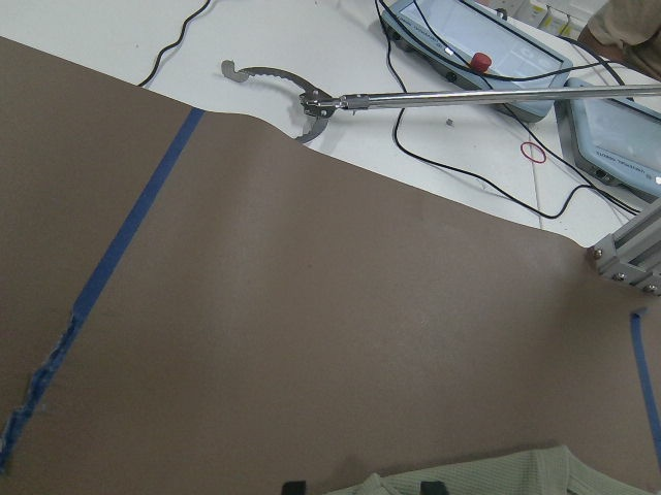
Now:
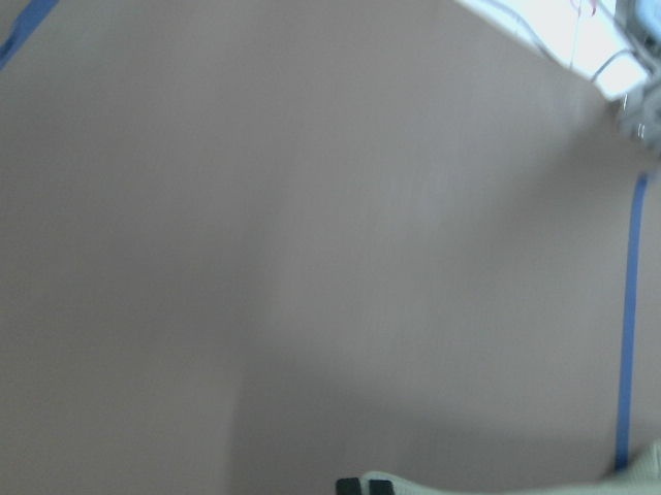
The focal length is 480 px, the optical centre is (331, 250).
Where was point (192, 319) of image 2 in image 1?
out of view
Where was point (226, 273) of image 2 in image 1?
out of view
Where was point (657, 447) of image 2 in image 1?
out of view
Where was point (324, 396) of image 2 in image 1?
out of view
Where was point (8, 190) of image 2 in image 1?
out of view
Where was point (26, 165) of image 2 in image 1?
out of view
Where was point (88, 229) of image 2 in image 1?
out of view
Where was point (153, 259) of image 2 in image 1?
out of view
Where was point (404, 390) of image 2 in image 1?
out of view
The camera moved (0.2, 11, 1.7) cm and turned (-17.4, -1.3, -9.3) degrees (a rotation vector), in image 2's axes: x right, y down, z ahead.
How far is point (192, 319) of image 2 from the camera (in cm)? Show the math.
In image 1: out of view, so can't triangulate
Depth by eye ≈ 22.1 cm
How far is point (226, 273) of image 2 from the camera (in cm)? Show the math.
In image 1: out of view, so can't triangulate
Depth by eye ≈ 23.2 cm
